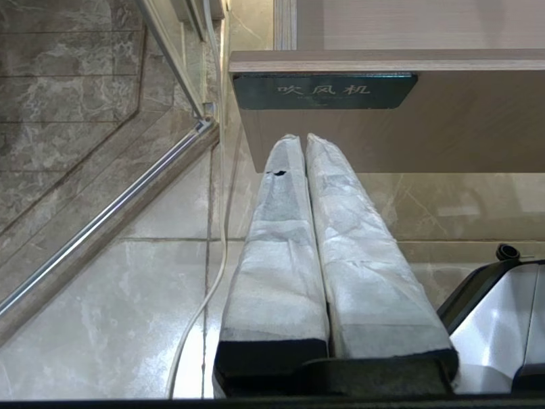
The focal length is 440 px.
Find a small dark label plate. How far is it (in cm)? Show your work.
Position in the image: (323, 90)
Opposite edges: (235, 91), (411, 90)
Apparent size = √((411 − 235)² + (91 − 90)²) = 176 px
Actual size ≈ 10.2 cm
Depth = focal length × actual size ÷ apparent size = 440 × 10.2 ÷ 176 = 25.5 cm
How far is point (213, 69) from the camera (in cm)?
66.8
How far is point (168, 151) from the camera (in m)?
0.64
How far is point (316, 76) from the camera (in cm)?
24.0
